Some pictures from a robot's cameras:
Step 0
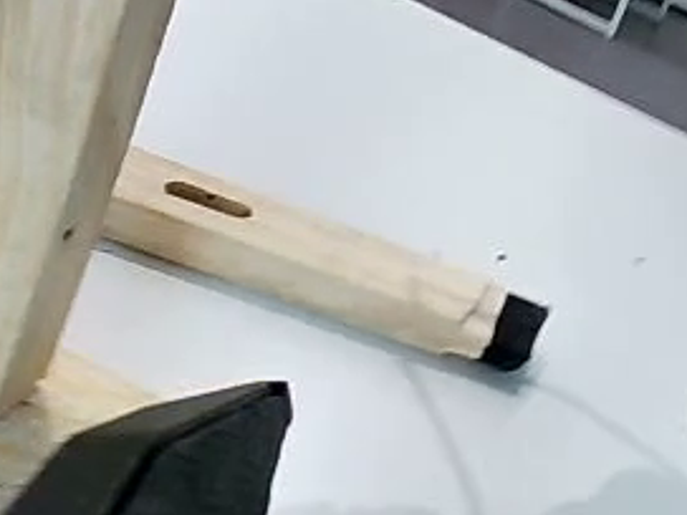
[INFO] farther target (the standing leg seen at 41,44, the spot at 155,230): the spot at 155,230
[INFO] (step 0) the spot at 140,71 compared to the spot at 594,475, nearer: the spot at 140,71
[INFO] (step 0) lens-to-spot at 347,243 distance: 30.2 cm
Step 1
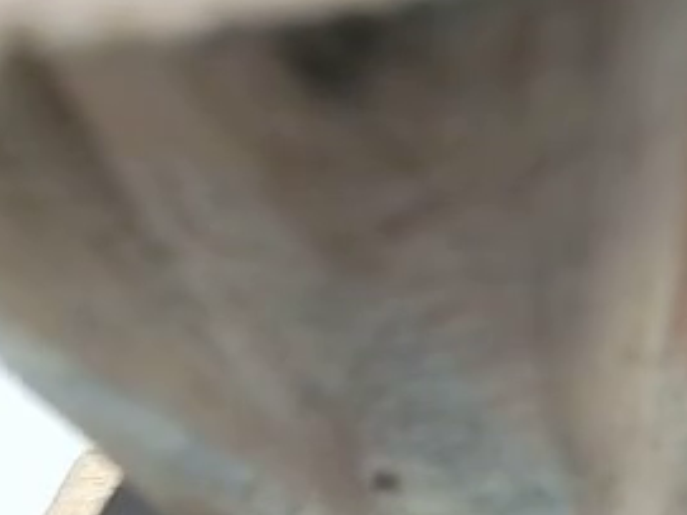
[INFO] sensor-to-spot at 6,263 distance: 4.9 cm
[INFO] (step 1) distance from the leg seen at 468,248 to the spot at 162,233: 1.7 cm
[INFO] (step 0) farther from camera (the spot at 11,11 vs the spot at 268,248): the spot at 268,248
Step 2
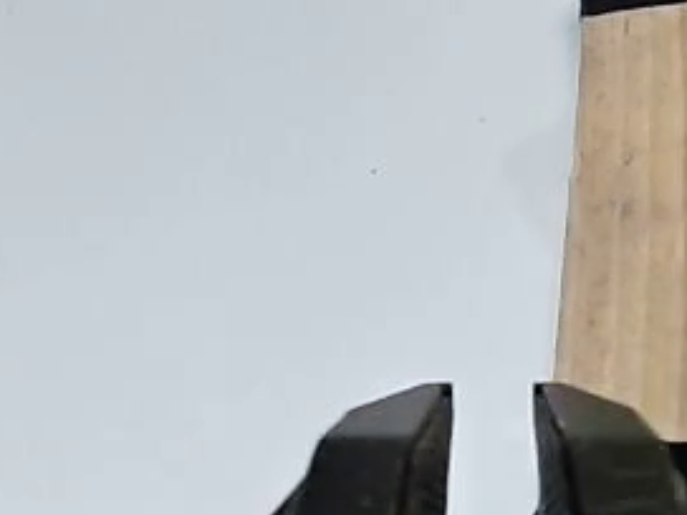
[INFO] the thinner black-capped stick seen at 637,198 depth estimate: 13.7 cm
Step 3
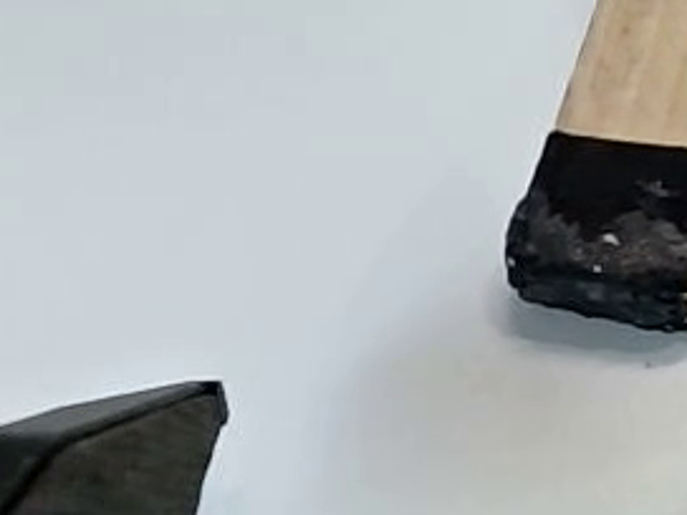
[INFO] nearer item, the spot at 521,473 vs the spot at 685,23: the spot at 521,473
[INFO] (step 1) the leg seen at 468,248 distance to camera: 4.3 cm
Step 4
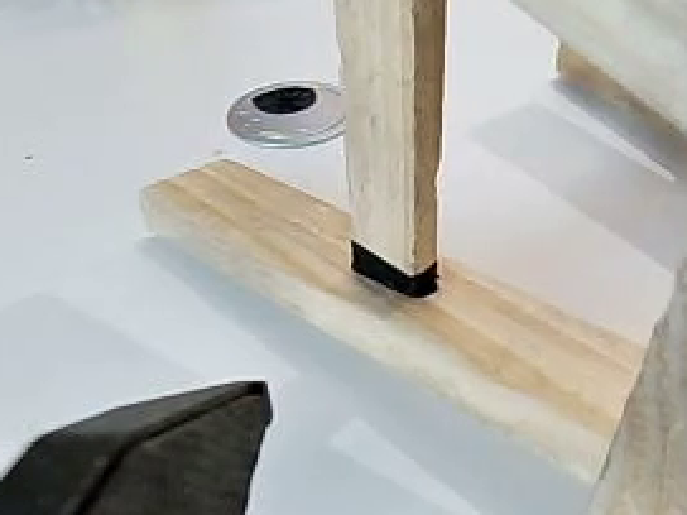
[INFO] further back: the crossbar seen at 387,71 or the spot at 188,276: the spot at 188,276
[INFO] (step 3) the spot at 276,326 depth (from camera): 11.9 cm
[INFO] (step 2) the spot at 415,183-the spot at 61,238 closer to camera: the spot at 415,183
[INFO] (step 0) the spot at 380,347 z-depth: 29.1 cm
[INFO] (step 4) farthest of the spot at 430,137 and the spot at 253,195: the spot at 253,195
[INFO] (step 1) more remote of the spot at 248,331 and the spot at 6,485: the spot at 6,485
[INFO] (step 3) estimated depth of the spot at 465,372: 10.5 cm
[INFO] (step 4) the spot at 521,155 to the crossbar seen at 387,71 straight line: 16.2 cm
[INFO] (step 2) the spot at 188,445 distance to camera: 16.8 cm
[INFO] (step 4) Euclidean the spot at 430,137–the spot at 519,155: 14.8 cm
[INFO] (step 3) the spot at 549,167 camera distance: 10.8 cm
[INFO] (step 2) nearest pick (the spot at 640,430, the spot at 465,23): the spot at 640,430
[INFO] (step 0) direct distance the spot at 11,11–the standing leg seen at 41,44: 0.8 cm
